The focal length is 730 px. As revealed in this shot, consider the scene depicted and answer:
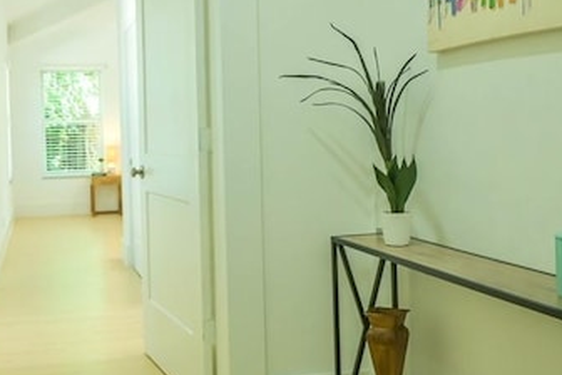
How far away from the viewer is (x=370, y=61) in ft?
8.98

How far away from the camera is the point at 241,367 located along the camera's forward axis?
2664mm

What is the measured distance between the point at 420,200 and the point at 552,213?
65 centimetres

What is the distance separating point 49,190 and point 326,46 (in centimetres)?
906

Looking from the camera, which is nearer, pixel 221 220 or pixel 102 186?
pixel 221 220

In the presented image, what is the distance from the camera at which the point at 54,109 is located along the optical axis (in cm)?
1086

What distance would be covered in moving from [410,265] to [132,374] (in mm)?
1733

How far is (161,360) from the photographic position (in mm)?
3365

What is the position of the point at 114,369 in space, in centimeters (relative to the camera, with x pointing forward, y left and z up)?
(340, 79, -87)

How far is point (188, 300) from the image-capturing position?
300cm

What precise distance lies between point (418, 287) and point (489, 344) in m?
0.42

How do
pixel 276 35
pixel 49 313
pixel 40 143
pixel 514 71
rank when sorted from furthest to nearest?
pixel 40 143 → pixel 49 313 → pixel 276 35 → pixel 514 71

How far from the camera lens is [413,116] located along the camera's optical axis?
258cm

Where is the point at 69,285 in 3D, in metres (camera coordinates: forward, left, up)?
(5.42, 1.62, -0.75)

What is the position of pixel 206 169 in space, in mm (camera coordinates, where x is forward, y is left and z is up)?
(2788, 288, 67)

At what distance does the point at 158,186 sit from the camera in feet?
11.1

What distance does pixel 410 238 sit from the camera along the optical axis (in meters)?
2.48

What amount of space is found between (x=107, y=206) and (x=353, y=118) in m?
8.89

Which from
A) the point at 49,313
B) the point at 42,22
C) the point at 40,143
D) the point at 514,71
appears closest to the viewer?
the point at 514,71

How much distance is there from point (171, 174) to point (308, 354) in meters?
0.97

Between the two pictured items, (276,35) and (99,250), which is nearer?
(276,35)

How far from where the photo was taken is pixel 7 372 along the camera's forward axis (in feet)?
10.9

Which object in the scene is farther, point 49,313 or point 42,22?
point 42,22
